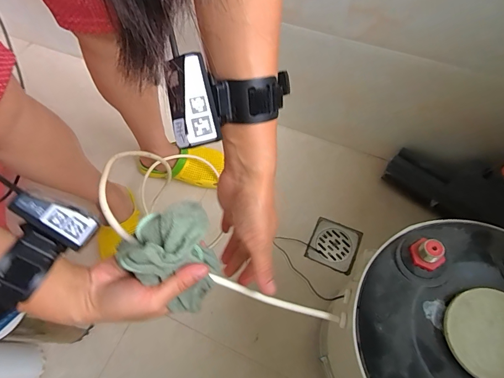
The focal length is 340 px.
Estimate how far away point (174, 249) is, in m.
0.273
